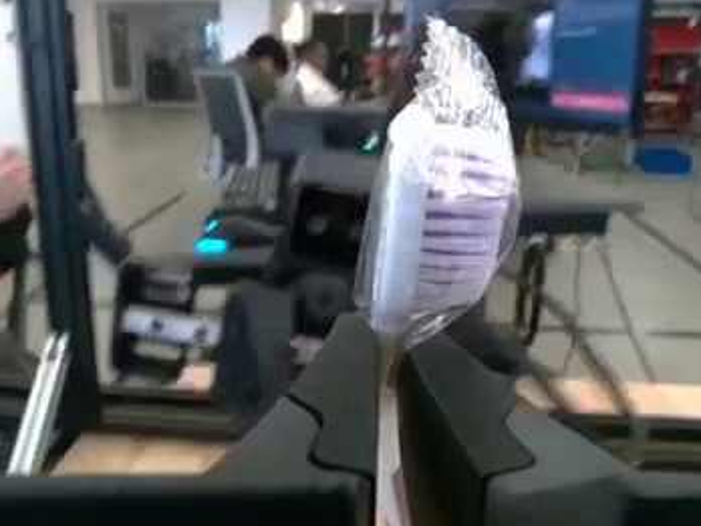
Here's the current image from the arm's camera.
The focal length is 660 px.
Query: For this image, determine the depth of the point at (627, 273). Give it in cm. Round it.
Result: 384 cm
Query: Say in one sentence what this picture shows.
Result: A toothbrush in clear plastic wrapping is held upright between my dark gripper fingers, with a blurry workspace behind it.
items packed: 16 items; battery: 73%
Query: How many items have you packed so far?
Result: I have packed 16 items so far.
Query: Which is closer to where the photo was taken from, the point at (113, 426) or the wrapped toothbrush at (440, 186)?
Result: The wrapped toothbrush at (440, 186)
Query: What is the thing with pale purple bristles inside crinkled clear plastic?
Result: A wrapped toothbrush
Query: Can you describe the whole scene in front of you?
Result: My dark gripper fingers are holding a plastic-wrapped brush with pale purple bristles. Behind it, out of focus, are black equipment, a keyboard, a mesh-backed chair and a large screen in an open room with a pale floor. A couple of people are sitting farther back.
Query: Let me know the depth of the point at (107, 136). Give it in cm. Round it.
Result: 497 cm
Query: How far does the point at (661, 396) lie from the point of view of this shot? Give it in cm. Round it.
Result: 75 cm
